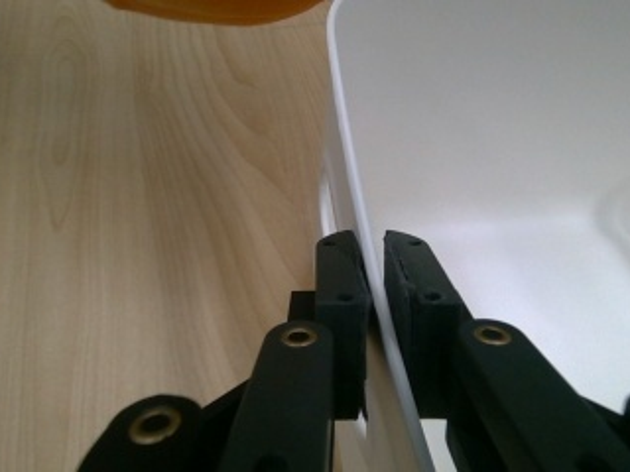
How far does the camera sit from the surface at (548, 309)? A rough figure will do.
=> approximately 23 cm
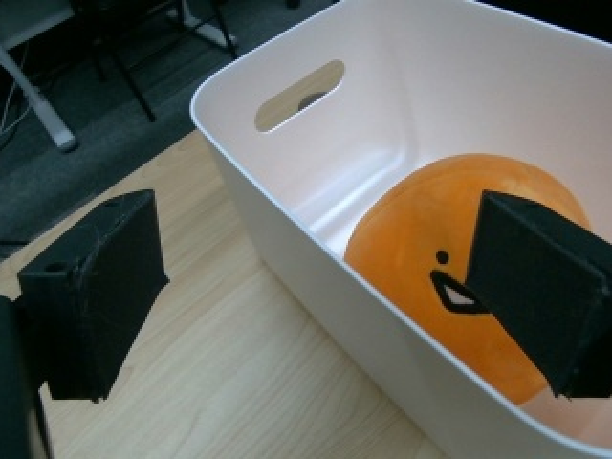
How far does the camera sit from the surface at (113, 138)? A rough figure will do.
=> approximately 154 cm
